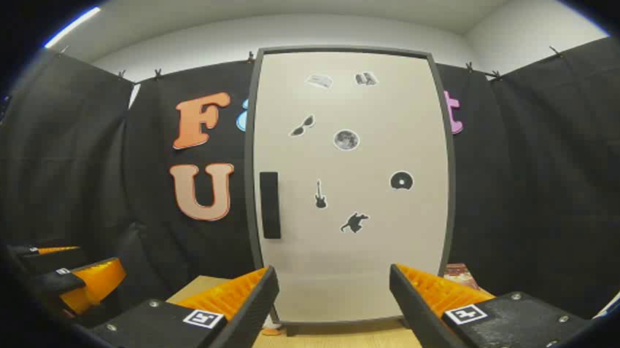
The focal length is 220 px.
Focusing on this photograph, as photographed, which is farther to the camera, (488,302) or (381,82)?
(381,82)

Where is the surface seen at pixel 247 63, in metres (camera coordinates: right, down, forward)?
(-0.337, -0.662, 0.971)

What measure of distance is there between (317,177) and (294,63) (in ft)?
0.914

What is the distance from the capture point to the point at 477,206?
811 mm

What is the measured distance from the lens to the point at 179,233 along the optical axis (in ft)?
3.152

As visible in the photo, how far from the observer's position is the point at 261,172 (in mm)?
394

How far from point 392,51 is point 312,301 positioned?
26.15 inches

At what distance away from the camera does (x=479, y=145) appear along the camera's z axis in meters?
0.818

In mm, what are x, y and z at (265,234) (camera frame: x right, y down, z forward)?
(-86, 127, 398)

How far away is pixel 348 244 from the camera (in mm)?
400

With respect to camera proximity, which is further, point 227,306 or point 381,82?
point 381,82

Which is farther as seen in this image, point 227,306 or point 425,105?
point 425,105

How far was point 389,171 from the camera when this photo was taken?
39.2 cm

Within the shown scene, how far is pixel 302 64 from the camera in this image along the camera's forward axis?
0.407 meters

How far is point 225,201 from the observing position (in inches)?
37.45

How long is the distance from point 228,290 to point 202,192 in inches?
38.01

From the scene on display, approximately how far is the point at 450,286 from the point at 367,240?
1.048 feet
